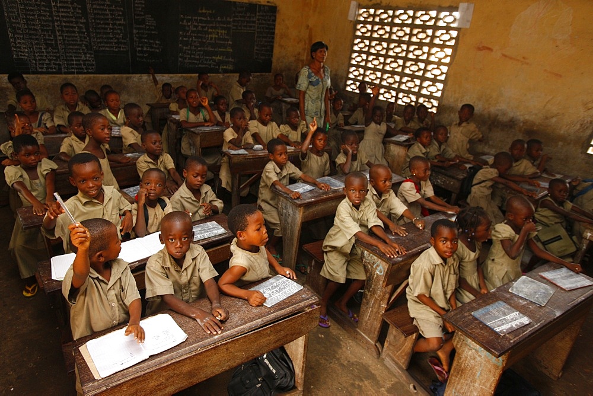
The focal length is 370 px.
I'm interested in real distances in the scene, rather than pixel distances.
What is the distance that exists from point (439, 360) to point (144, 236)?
215cm

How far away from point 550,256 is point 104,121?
3634mm

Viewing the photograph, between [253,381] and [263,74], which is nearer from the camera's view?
[253,381]

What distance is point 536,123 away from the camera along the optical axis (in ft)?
16.9

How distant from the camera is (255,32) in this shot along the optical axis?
295 inches

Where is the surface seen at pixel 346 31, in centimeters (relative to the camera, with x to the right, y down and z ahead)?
(98, -325, 729)

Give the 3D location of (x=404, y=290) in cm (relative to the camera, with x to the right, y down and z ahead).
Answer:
(90, 77, 312)

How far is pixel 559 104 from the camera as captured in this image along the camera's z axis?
490cm

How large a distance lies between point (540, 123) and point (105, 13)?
6.63 m

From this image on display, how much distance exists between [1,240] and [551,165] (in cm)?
653

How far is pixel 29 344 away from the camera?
8.33 ft

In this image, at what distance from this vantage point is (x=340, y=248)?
283 cm

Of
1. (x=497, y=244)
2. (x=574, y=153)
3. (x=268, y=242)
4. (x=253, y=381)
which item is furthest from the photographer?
(x=574, y=153)

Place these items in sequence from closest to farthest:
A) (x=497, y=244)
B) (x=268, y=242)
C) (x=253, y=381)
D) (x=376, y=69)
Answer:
(x=253, y=381) < (x=497, y=244) < (x=268, y=242) < (x=376, y=69)

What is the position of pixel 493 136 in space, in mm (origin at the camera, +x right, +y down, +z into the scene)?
(2957, -929, 5609)

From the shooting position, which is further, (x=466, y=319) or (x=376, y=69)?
(x=376, y=69)

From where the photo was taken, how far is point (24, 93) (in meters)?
4.30

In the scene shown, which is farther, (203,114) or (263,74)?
(263,74)

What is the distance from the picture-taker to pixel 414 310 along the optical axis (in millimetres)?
2445

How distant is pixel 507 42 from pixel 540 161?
176 centimetres

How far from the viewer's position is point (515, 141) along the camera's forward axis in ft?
15.3

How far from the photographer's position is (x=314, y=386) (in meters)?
2.45

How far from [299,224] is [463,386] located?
1680mm
